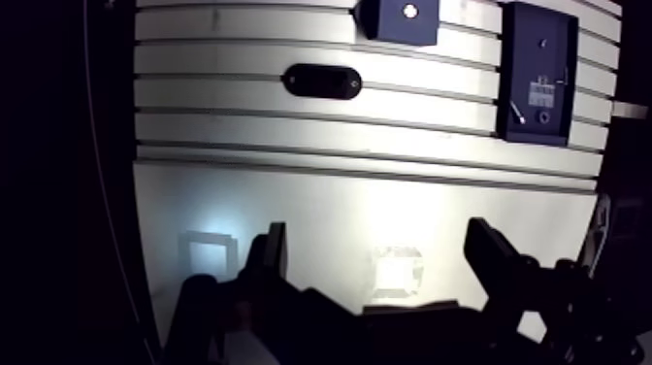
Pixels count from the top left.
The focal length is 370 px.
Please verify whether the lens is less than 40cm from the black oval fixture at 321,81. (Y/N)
N
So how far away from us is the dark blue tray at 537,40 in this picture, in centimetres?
45.8cm
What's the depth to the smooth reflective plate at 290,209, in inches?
21.3in
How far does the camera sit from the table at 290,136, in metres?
0.517m
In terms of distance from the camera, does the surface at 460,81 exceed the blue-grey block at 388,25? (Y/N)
Y
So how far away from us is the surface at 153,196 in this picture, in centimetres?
53.0cm
